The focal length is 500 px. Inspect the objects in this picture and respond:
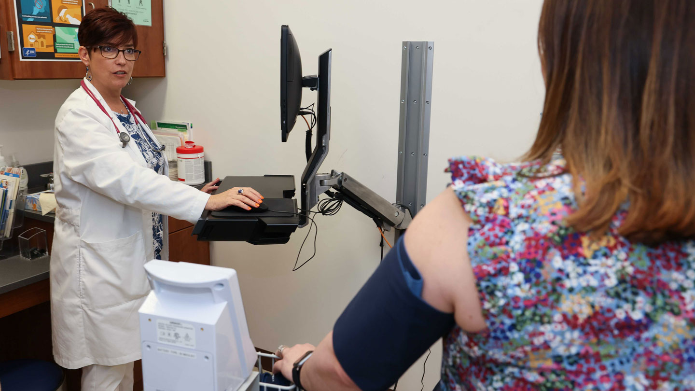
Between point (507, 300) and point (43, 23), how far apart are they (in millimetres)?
2134

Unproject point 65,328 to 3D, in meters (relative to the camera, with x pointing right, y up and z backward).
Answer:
(-0.97, -0.46, -1.73)

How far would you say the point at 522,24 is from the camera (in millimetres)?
1720

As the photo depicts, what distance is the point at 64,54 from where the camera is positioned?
2.09 m

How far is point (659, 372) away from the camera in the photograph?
1.85 ft

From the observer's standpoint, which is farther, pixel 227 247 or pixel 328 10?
pixel 227 247

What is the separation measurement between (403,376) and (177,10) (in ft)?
6.54

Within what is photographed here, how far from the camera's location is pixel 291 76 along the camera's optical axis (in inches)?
56.0

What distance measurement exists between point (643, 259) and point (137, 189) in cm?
142

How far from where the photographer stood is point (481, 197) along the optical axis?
581mm

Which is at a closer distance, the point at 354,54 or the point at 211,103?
the point at 354,54

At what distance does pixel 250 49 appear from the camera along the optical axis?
7.39ft

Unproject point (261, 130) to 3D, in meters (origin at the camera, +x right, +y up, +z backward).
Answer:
(-0.40, 0.30, -2.31)

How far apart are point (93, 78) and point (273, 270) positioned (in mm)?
1181

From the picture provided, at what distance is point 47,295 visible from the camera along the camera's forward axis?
1911 mm

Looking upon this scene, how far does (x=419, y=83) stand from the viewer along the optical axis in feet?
5.44

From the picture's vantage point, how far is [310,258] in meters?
2.34

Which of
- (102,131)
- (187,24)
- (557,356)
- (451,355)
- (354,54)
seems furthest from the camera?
(187,24)

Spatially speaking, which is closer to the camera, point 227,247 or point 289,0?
point 289,0

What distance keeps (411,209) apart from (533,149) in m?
1.16

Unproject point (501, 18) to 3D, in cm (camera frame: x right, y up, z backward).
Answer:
(53, 61, -175)

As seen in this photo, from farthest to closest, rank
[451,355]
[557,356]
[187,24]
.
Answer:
1. [187,24]
2. [451,355]
3. [557,356]

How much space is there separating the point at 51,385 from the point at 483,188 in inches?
67.9
